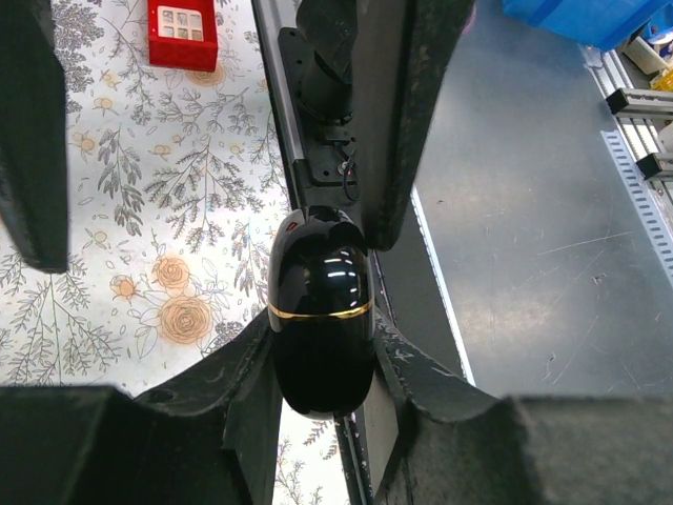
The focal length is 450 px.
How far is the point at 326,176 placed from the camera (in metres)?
0.456

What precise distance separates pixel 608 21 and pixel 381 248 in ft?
2.542

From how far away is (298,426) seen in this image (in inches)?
14.30

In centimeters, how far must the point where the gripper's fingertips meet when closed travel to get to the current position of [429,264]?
32.7

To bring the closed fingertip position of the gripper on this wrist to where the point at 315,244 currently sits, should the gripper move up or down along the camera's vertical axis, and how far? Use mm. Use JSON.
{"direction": "up", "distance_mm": 22}

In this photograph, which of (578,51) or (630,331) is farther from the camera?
(578,51)

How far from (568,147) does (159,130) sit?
1.684 feet

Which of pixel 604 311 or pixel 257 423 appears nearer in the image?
pixel 257 423

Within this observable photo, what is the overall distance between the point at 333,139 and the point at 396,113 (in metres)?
0.387

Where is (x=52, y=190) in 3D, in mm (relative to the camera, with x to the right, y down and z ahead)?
(-62, -13, 96)

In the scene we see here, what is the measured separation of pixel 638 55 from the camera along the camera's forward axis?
2323 millimetres

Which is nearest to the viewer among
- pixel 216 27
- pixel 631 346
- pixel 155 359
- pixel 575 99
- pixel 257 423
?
pixel 257 423

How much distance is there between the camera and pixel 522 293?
19.19 inches

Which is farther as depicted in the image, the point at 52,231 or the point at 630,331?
the point at 630,331

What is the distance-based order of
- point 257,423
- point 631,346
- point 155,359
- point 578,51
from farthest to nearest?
1. point 578,51
2. point 631,346
3. point 155,359
4. point 257,423

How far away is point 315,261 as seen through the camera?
0.090 meters

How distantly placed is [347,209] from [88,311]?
247mm

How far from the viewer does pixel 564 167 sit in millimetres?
590

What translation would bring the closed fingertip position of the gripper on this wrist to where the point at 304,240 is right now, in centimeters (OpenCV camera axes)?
(-0.2, -2.3, -5.6)

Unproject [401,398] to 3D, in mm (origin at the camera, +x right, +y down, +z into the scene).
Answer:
(10, 23, 73)

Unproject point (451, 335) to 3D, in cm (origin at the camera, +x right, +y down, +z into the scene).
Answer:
(11.1, 8.0, 43.7)

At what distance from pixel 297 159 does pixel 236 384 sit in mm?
396

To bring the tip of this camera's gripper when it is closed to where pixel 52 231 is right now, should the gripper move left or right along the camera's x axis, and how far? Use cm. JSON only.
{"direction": "left", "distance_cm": 5.6}

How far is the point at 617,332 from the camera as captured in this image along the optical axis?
1.685 feet

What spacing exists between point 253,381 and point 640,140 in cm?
77.7

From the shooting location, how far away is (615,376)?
0.489 m

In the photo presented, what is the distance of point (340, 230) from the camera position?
97 millimetres
